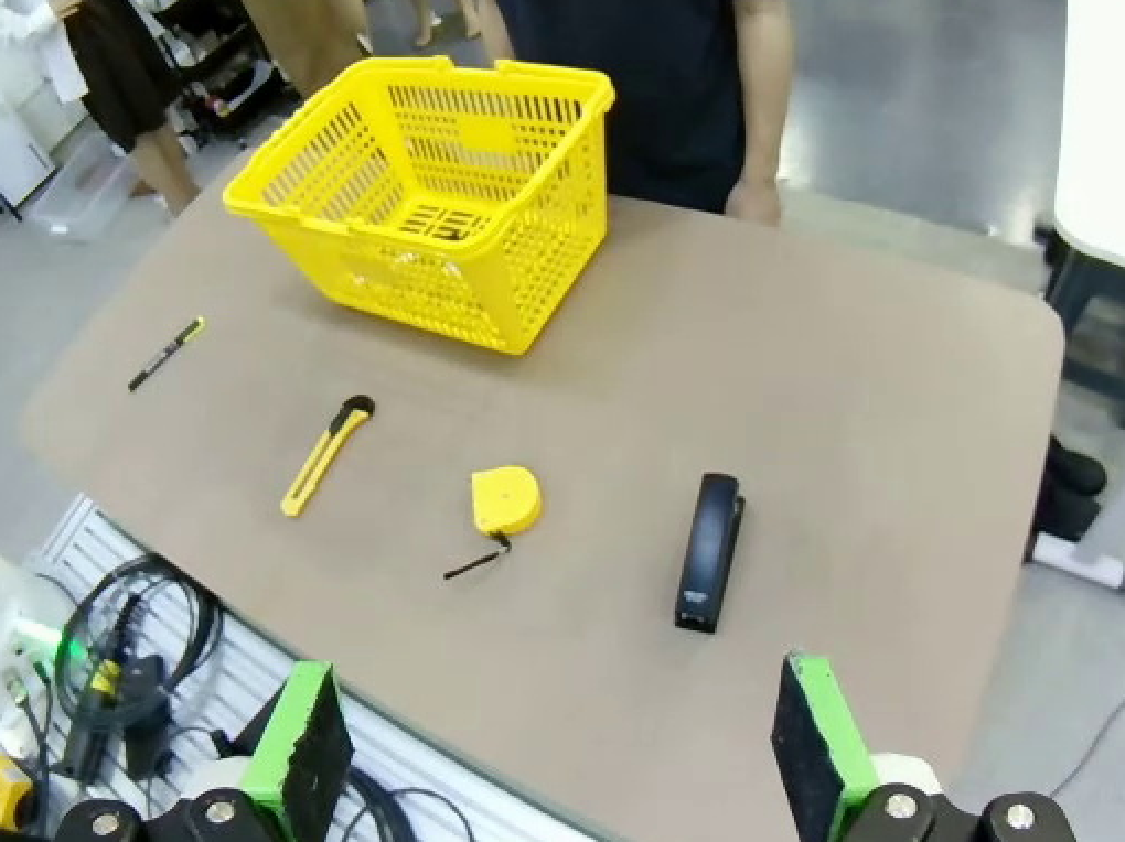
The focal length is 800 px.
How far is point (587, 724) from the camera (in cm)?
57.7
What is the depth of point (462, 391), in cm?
78.5
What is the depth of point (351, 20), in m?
2.162
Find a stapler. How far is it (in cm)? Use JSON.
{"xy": [709, 552], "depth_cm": 58.0}
